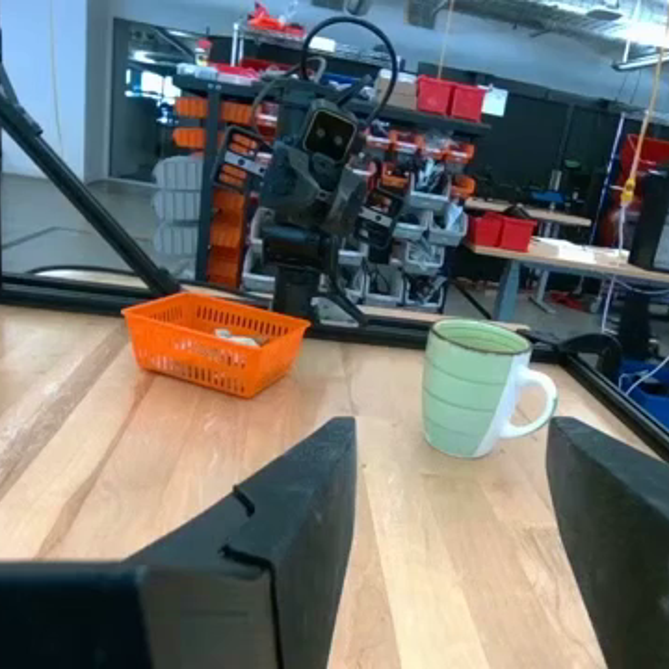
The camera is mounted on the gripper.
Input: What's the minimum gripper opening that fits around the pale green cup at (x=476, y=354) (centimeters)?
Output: Looks like 10.6 cm.
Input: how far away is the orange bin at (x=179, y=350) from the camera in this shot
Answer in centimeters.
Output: 55.1 cm, roughly.
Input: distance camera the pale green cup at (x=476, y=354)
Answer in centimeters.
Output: 47.5 cm.
